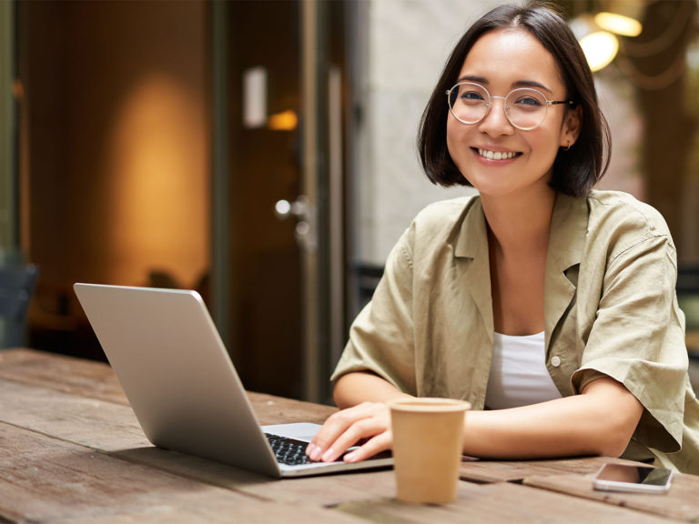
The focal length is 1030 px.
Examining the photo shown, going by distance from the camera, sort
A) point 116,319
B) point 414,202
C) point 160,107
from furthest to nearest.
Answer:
point 160,107
point 414,202
point 116,319

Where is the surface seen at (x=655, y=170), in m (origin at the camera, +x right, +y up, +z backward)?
(1.44, 0.43, -4.77)

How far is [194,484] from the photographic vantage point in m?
1.07

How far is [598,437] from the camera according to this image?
1.25 metres

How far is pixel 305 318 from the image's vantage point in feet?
14.8

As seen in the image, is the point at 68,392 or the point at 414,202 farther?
the point at 414,202

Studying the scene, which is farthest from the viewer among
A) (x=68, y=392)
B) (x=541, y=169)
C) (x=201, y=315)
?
(x=68, y=392)

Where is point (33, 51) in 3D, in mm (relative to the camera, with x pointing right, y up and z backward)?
(-2670, 1781, -8786)

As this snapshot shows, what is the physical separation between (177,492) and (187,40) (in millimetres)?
6365

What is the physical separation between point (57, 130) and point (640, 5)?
5.64 meters

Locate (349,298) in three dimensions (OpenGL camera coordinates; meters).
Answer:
(0.00, -0.16, -4.44)

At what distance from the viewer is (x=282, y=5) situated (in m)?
4.57

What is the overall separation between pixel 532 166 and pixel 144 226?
21.4ft

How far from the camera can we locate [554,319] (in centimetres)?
153

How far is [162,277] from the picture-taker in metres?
7.10

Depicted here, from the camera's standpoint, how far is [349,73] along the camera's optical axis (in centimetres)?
434

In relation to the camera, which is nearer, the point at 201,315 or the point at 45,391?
the point at 201,315

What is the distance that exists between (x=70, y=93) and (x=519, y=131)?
25.9 ft

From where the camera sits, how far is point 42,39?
8822 mm

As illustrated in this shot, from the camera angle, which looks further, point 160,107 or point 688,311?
point 160,107

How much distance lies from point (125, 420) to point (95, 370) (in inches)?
27.2

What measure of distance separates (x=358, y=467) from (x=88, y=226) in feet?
25.9

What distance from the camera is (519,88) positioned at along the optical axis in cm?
150
